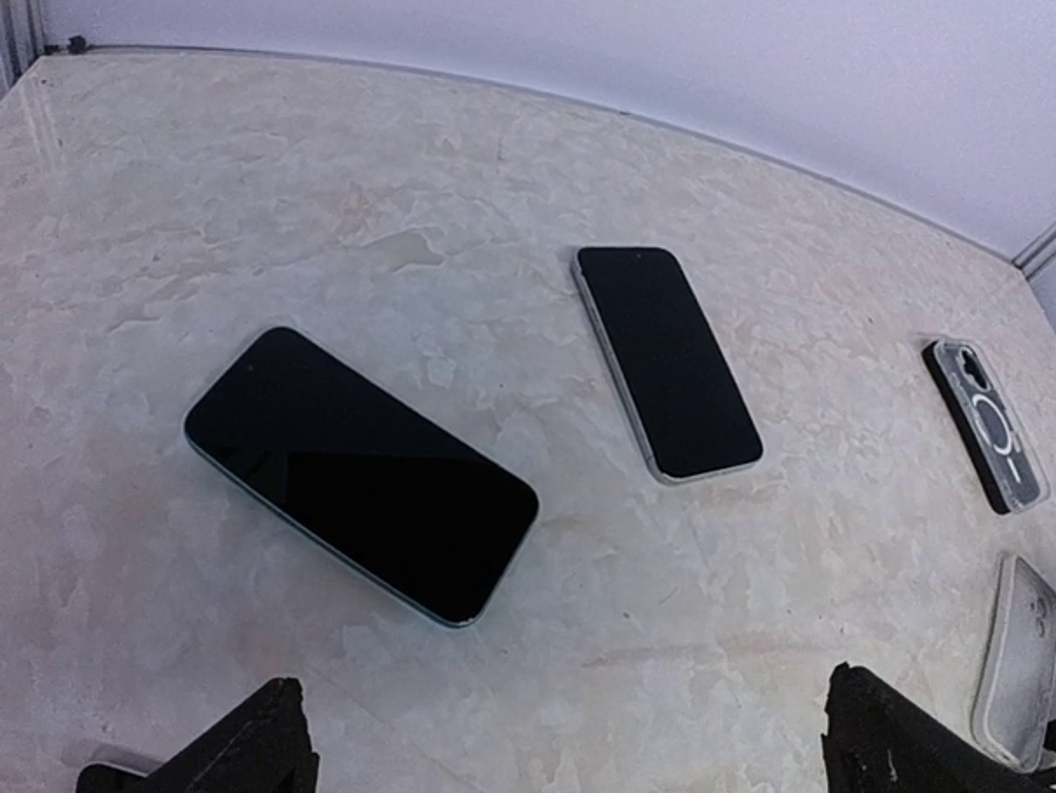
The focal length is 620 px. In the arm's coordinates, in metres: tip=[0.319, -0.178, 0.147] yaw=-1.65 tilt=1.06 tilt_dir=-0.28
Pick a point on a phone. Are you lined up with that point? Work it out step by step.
Phone: at (680, 393)
Spot straight below the gripper: (441, 737)
Offset right in the picture ≈ 0.113 m
Offset up in the picture ≈ 0.170 m
Picture right, in the arm's axes = (cos(yaw), sin(yaw)) = (cos(-1.65), sin(-1.65)) = (-0.079, -0.997)
Picture up, in the arm's axes = (-sin(yaw), cos(yaw)) = (0.997, -0.079)
Move = offset right * picture right + offset up * picture up = 0.113 * (-0.079, -0.997) + 0.170 * (0.997, -0.079) = (0.161, -0.126) m
Goal = tip + move = (0.319, -0.178) + (0.161, -0.126) = (0.480, -0.304) m
Distance to move = sqrt(0.161^2 + (-0.126)^2) = 0.204 m
Lined up (within 0.02 m)? 0.204 >= 0.02, so no
